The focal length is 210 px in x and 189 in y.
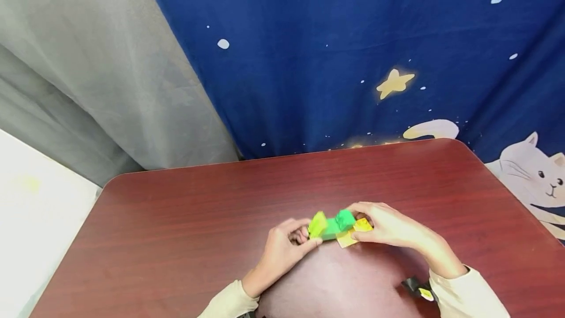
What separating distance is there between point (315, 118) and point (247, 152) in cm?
21.2

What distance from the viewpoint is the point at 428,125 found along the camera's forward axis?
1.813 ft

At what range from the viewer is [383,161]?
21.85 inches

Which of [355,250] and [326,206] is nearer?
[355,250]

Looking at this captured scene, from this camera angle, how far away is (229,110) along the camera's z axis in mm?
447

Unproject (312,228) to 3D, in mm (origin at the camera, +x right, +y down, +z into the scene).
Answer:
(45, 144, 387)

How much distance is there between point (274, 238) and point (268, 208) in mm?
129

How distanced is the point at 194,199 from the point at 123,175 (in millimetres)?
260

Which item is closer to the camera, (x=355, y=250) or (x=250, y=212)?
(x=355, y=250)

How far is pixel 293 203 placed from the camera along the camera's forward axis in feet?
1.612

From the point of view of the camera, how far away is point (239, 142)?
537mm

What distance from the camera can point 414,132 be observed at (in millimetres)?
567

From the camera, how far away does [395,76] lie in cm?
42.1

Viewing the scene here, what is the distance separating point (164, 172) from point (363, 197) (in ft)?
1.776

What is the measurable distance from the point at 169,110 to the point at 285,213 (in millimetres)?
348

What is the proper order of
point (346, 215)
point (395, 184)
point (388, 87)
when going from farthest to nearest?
1. point (395, 184)
2. point (388, 87)
3. point (346, 215)

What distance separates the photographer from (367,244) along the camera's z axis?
419 mm

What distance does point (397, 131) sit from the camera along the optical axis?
0.562 m

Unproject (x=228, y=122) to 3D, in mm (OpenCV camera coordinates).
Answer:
(-136, -91, 474)

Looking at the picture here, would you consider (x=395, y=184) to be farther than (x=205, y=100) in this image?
Yes

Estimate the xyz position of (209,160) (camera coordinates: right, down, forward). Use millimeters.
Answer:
(-219, 7, 582)

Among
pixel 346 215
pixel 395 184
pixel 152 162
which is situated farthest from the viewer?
pixel 152 162

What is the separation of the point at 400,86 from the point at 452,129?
9.85 inches
